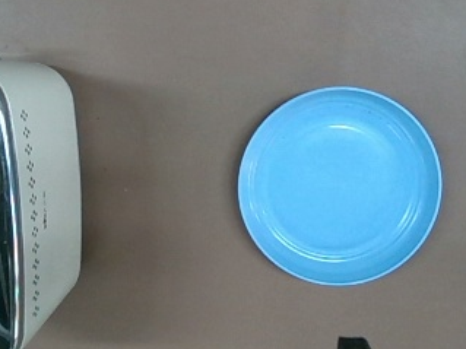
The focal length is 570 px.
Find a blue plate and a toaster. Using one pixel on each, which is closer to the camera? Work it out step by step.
Blue plate: at (338, 186), depth: about 57.0 cm
Toaster: at (37, 205), depth: about 45.0 cm
Compare the depths: 45.0 < 57.0
Closer: toaster
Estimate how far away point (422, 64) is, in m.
0.559
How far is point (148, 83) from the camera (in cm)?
57.4
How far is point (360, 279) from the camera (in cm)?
56.6
